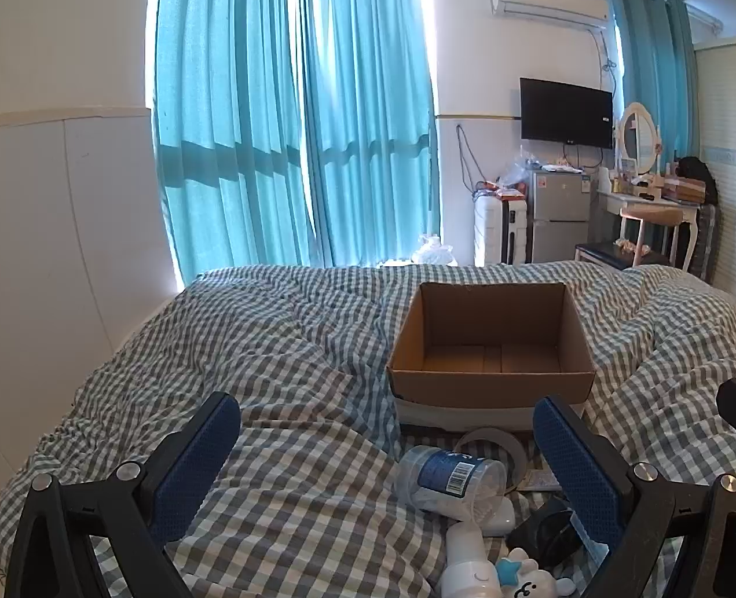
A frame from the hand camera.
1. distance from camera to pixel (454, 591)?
18.1 centimeters
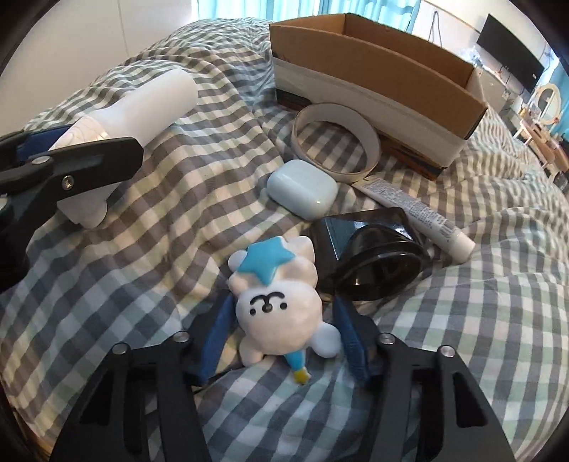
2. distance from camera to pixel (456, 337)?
6.9 centimeters
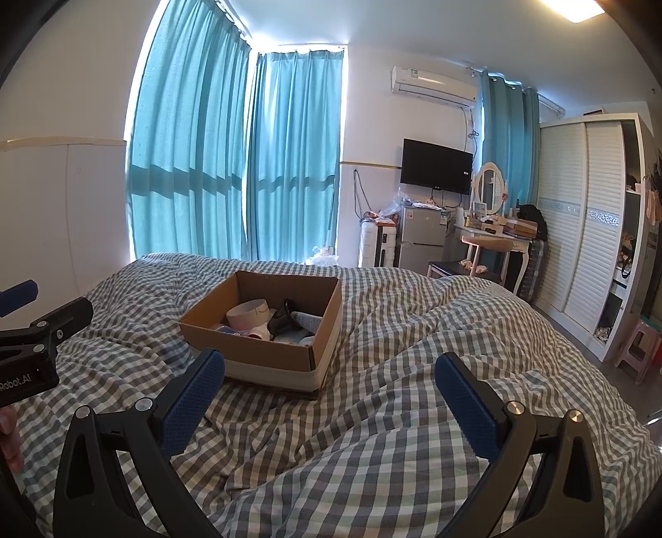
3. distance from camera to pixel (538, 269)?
198.2 centimeters
